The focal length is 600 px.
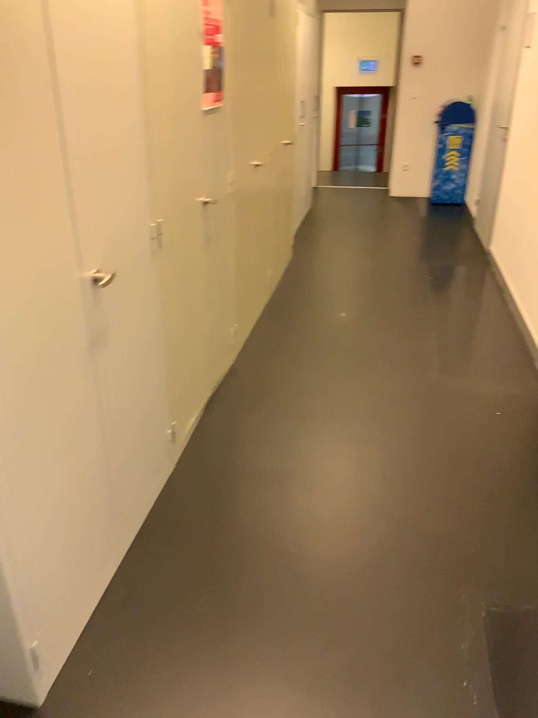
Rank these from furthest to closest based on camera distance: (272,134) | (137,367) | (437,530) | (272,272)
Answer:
(272,272), (272,134), (437,530), (137,367)

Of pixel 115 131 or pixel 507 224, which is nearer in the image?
pixel 115 131

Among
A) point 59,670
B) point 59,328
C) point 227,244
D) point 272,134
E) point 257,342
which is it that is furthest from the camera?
point 272,134

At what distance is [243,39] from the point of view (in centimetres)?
293

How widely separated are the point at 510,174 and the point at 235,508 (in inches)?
135

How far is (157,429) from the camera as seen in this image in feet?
7.19

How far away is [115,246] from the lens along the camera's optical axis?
170cm

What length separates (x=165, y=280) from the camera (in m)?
2.12

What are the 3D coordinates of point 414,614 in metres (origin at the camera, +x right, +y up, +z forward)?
(0.43, -0.78, 1.77)

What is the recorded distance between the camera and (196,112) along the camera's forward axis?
7.54 feet

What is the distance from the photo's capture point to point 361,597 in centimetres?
182

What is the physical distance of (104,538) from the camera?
1.82 meters

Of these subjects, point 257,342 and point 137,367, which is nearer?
point 137,367

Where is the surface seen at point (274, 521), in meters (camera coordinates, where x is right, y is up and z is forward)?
(0.02, -0.61, 2.13)

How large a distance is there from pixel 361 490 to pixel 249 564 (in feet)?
1.83

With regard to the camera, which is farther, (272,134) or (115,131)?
(272,134)

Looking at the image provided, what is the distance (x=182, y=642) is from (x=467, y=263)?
4.12m

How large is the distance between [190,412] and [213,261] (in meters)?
0.70

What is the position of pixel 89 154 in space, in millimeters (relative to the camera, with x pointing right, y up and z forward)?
(-448, 495, 1503)

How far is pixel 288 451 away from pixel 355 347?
1.09 meters

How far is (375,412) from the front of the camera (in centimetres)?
279

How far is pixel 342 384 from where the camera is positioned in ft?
9.92

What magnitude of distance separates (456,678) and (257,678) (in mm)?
525
